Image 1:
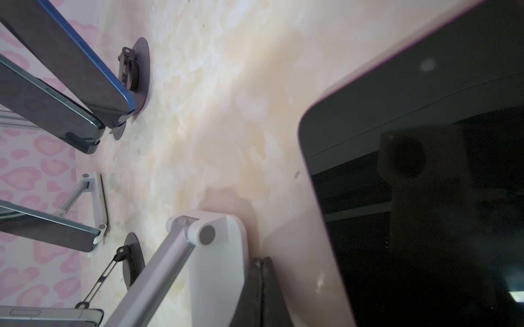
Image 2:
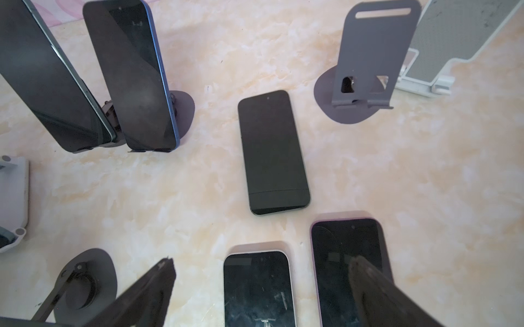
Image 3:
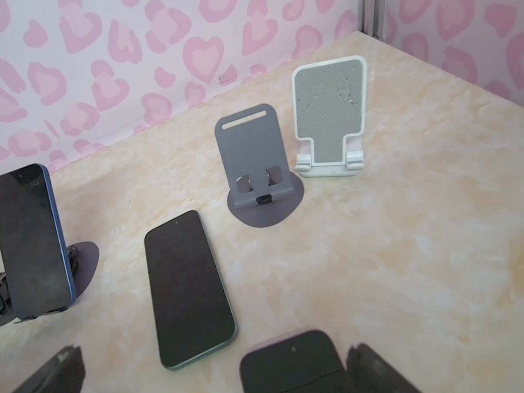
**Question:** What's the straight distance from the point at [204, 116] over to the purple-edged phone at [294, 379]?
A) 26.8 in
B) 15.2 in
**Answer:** B

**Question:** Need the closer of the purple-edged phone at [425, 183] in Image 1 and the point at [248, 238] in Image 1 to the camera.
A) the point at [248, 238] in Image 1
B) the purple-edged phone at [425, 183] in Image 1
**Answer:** B

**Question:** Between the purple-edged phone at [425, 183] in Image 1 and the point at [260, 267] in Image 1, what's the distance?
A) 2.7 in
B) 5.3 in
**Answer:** A

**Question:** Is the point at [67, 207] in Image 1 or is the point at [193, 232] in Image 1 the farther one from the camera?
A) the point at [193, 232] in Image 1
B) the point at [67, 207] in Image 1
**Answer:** B

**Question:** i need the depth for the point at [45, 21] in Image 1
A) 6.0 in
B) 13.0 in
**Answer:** A

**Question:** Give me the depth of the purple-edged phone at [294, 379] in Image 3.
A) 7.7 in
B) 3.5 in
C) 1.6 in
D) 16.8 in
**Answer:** A

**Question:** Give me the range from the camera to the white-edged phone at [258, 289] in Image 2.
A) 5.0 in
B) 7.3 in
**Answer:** B

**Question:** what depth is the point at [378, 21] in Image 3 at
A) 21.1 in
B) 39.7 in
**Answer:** A

